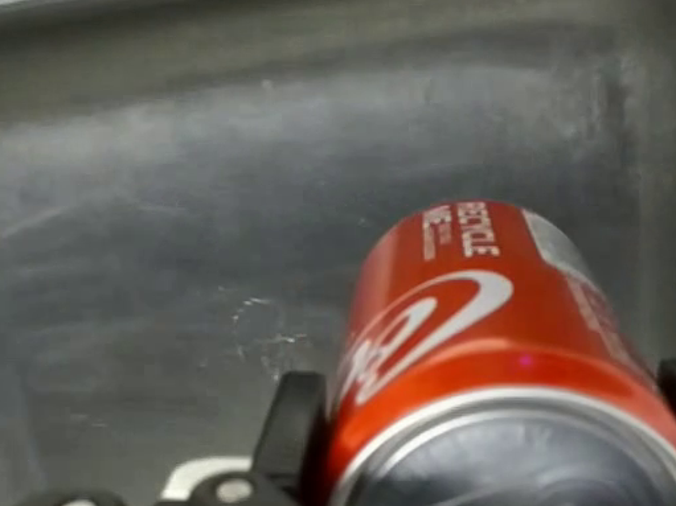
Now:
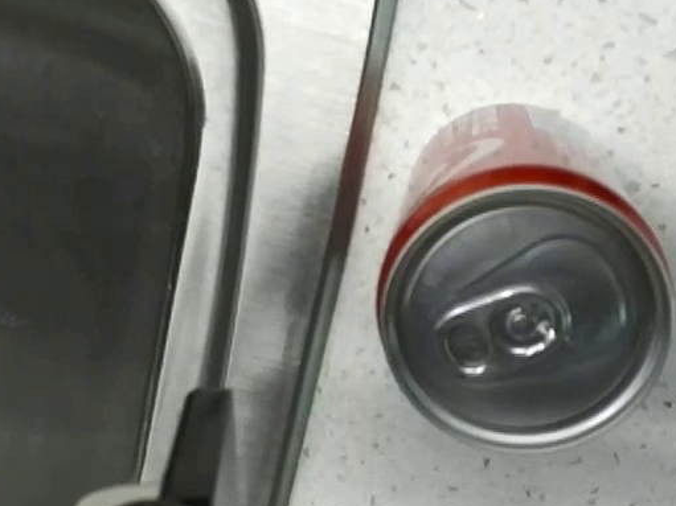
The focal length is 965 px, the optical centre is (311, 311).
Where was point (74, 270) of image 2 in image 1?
hidden
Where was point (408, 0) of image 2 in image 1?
out of view
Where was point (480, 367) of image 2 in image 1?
out of view
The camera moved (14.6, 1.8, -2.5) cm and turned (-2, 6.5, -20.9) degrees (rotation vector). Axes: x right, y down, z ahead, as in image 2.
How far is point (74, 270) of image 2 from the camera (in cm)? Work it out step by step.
Same point in image 1: hidden, so can't triangulate
Depth by eye: about 44.5 cm
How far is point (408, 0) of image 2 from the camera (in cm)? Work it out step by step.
Same point in image 1: out of view, so can't triangulate
Depth by eye: about 26.3 cm
